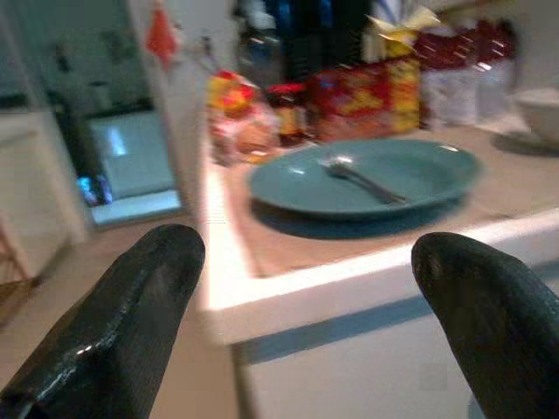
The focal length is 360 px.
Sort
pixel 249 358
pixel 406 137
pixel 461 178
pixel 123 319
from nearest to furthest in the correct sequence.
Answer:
pixel 123 319 < pixel 249 358 < pixel 461 178 < pixel 406 137

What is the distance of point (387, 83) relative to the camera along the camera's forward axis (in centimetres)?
55.9

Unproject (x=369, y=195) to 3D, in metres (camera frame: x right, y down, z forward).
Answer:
(0.086, -0.014, 0.354)

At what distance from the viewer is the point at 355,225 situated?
0.987ft

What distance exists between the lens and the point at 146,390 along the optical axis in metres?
0.07

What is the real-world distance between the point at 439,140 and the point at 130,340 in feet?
1.81

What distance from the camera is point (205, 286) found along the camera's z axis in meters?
0.25

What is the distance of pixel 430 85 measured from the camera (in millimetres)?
572

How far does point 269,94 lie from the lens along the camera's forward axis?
0.61m

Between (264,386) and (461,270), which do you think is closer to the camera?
(461,270)

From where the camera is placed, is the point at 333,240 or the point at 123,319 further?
the point at 333,240

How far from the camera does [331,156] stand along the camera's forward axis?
1.443 feet

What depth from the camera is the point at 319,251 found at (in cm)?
27.5

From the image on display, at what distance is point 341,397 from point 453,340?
26.7 centimetres

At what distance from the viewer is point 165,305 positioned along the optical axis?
0.254 feet

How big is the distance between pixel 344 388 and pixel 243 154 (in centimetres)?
34.4

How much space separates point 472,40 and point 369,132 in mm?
213

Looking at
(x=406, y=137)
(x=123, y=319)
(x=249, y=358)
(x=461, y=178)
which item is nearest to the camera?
(x=123, y=319)

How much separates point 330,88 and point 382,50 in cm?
20.7

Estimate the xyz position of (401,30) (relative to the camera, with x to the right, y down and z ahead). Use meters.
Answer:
(0.218, -0.329, 0.652)

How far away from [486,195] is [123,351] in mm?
346

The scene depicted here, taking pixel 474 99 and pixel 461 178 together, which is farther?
pixel 474 99

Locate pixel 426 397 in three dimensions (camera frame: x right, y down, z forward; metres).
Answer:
(0.139, 0.183, 0.341)
